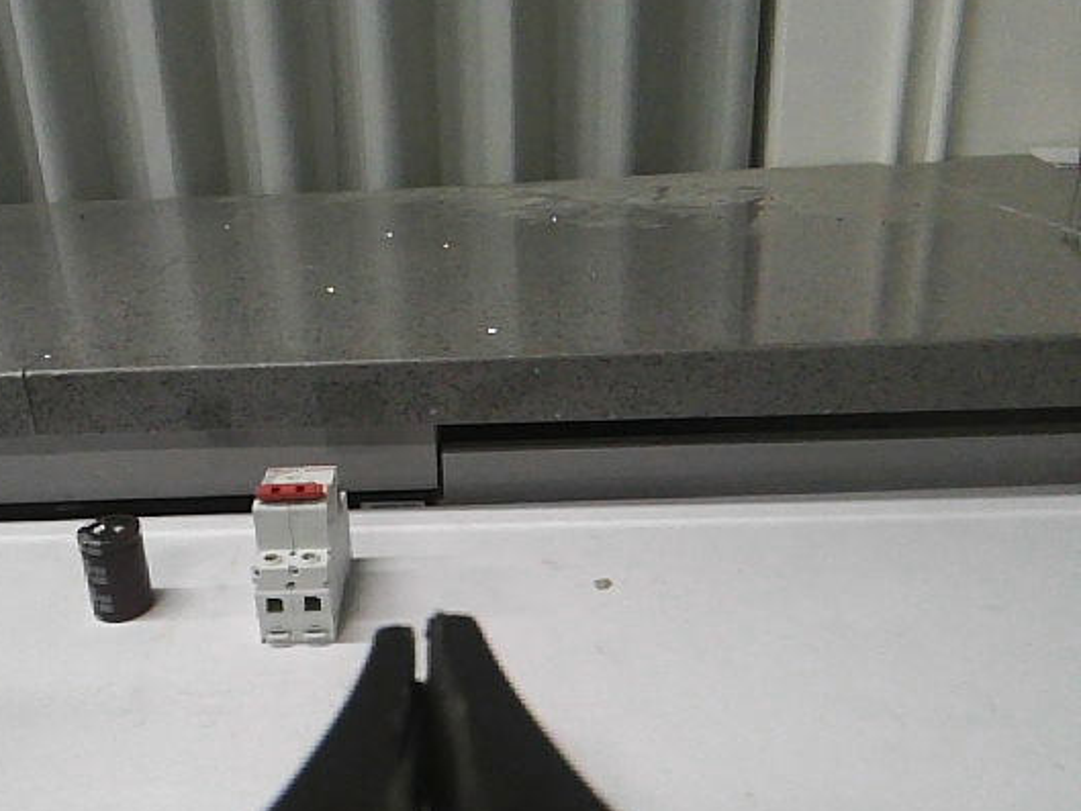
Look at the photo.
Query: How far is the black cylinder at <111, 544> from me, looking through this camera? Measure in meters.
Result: 0.483 m
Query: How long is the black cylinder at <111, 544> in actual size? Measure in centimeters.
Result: 5.3 cm
